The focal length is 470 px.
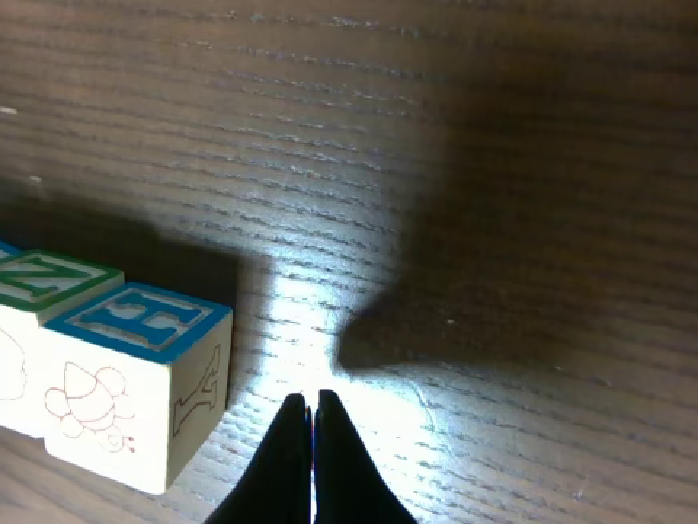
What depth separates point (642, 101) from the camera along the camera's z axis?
82 mm

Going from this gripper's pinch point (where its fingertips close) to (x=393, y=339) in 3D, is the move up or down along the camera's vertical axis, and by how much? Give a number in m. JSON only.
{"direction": "up", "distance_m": 0.018}

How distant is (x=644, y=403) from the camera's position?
0.095 m

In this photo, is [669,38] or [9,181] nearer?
[669,38]

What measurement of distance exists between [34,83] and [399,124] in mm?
86

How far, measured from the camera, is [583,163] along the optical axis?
3.39 inches

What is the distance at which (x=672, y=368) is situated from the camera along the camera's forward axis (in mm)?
92

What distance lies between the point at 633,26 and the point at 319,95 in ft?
0.173

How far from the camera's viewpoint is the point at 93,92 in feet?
0.332

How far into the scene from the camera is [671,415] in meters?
0.094

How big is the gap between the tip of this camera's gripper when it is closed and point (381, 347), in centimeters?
2.4

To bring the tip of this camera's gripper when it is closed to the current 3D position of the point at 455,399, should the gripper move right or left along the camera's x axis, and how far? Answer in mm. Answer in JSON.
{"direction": "right", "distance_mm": 32}

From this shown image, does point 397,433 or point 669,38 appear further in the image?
point 397,433

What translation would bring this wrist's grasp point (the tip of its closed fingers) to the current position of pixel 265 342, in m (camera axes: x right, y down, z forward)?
(-0.010, -0.016, 0.014)

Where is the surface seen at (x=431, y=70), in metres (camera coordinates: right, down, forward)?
(0.015, -0.035, 0.087)

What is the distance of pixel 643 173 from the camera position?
0.085 meters

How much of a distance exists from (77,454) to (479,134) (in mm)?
101

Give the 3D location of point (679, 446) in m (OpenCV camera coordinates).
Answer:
(0.062, 0.035, 0.095)

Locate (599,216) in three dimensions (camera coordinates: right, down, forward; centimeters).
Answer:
(4.4, -0.8, 8.8)

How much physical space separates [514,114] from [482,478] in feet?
0.249

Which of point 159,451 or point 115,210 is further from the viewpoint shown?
point 115,210

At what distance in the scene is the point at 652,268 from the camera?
88 mm

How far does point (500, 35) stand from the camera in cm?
8.3

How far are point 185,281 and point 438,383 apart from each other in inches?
2.43

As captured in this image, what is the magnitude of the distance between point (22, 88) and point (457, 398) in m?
0.123
